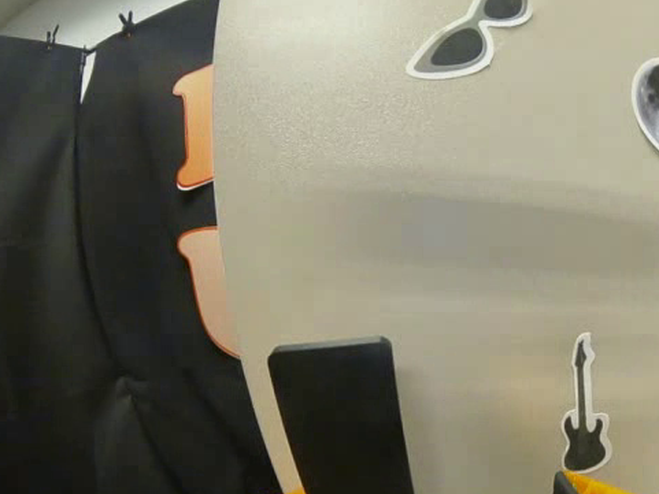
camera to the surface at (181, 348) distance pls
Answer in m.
0.912 meters

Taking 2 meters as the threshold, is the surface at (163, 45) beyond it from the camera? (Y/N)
N

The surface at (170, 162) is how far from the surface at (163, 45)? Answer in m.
0.372 meters

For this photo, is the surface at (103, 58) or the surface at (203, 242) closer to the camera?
The surface at (203, 242)

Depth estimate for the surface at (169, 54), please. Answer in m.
0.952 meters

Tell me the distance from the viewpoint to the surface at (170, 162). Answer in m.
0.927 meters

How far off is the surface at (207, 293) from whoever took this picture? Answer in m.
0.881 meters

